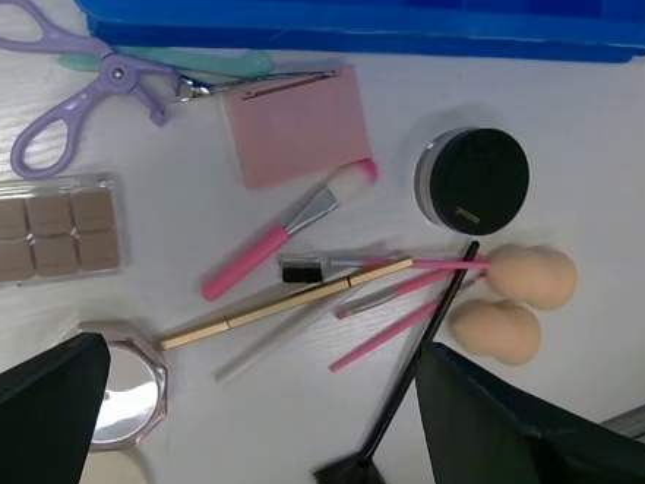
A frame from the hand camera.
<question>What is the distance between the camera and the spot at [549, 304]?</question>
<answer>approximately 0.374 m</answer>
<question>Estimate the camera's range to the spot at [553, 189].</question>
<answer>approximately 0.395 m</answer>
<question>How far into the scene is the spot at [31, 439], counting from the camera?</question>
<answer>approximately 0.103 m</answer>
